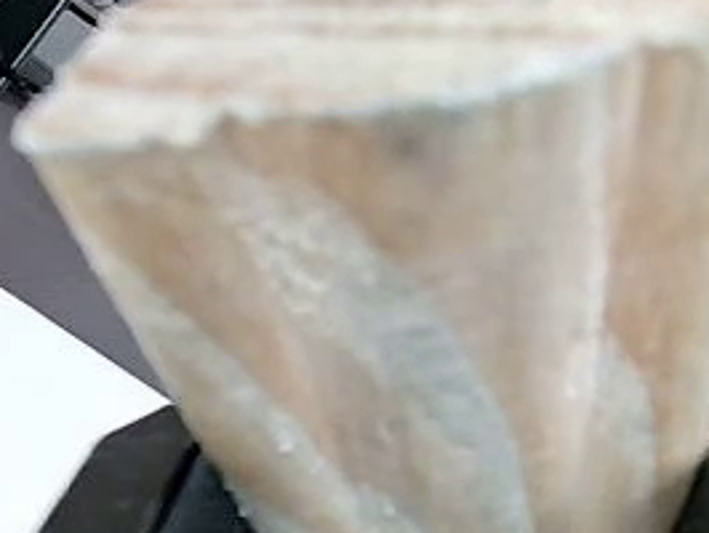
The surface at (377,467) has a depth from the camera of 6.7 centimetres.
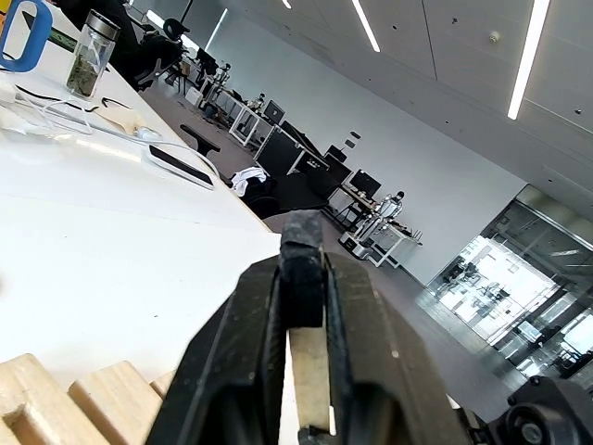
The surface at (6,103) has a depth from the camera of 43.8 centimetres.
